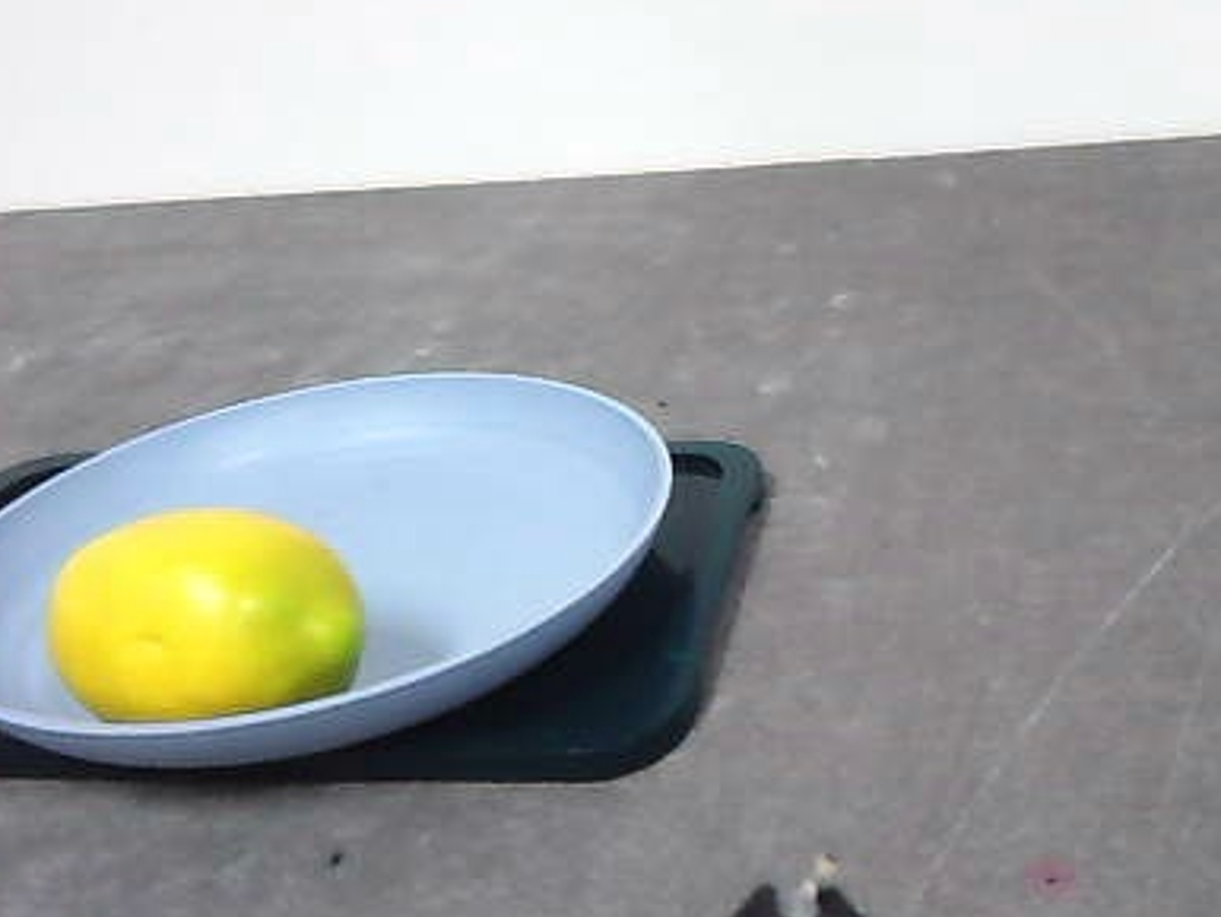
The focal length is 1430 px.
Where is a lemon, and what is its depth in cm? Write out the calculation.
Location: (195, 610)
Edge pixels: (206, 509), (206, 715)
Size in pixels = 715 − 509 = 206 px
Real size ≈ 4.9 cm
Distance from the camera = focal length × real size ÷ size in pixels = 1430 × 4.9 ÷ 206 = 34.0 cm
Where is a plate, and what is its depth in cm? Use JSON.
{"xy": [493, 506], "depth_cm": 43.3}
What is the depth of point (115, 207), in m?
0.792
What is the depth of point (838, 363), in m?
0.526
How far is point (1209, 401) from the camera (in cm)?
47.0
